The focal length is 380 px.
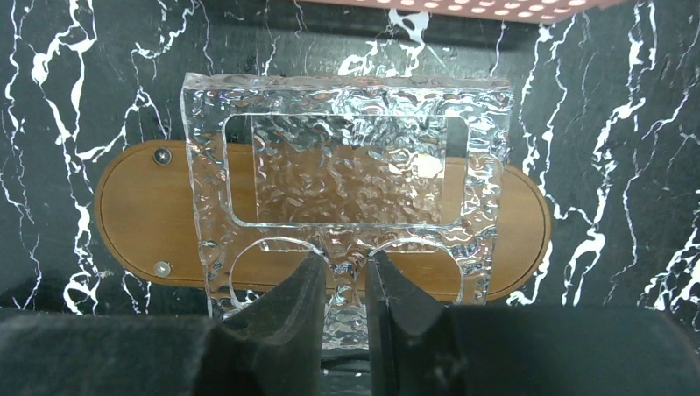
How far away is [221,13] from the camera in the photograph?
0.259m

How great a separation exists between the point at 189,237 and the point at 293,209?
0.524 ft

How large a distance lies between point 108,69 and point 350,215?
0.778 ft

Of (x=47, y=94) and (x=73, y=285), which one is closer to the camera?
(x=47, y=94)

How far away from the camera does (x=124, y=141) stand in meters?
0.274

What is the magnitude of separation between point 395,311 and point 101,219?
25.0 centimetres

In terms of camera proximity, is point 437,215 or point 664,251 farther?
point 664,251

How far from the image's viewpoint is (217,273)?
0.430 ft

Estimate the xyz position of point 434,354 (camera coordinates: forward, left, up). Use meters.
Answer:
(0.043, -0.010, -0.018)

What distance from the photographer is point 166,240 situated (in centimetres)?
25.8

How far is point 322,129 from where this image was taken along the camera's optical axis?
4.77 inches

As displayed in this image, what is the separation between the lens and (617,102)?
26.8 cm

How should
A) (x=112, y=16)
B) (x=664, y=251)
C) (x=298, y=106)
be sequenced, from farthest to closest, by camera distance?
(x=664, y=251) > (x=112, y=16) > (x=298, y=106)

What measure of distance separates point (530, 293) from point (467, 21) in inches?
8.16

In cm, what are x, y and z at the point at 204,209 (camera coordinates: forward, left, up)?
(12.4, 4.7, -0.4)

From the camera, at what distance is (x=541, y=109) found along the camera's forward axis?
0.884ft

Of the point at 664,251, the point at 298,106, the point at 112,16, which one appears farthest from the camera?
the point at 664,251

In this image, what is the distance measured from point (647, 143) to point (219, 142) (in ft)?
0.987

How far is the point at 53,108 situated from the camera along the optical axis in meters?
0.270

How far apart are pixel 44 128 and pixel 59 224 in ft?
0.234

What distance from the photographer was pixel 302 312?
8.3 cm

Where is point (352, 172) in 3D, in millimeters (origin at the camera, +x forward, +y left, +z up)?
(126, -1, 8)
